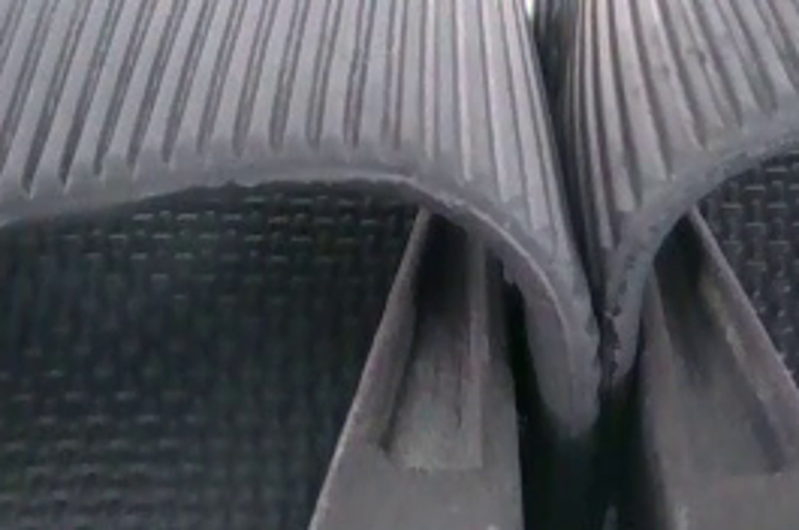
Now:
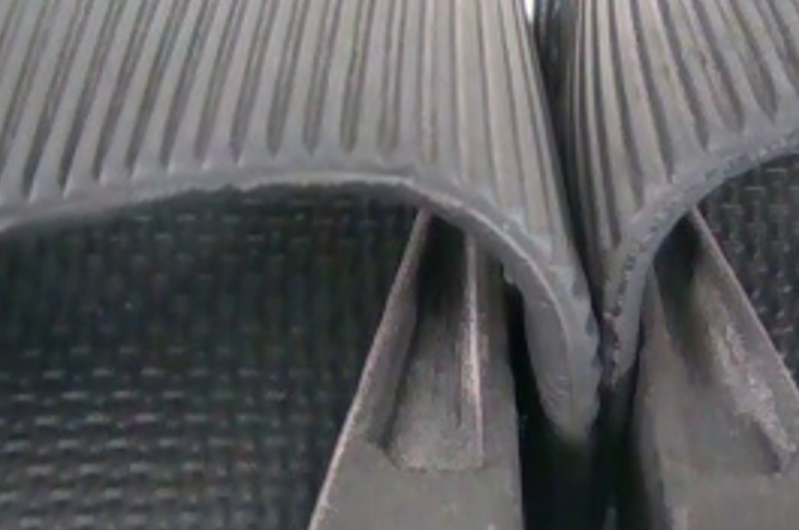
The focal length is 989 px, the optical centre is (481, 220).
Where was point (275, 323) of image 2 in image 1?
moved
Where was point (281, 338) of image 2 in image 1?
moved
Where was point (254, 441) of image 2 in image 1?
moved
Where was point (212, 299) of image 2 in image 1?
moved
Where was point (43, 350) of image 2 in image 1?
on the gripper
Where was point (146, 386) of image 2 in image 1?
moved
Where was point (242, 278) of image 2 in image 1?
moved
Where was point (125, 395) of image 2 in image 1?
moved
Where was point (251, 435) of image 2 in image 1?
moved
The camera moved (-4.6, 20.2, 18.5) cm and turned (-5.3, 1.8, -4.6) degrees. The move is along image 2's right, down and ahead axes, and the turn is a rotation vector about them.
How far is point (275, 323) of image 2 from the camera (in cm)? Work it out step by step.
In image 1: it moved, so can't triangulate
Estimated depth ≈ 11.0 cm
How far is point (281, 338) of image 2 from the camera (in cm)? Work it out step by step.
In image 1: it moved, so can't triangulate
Estimated depth ≈ 11.0 cm
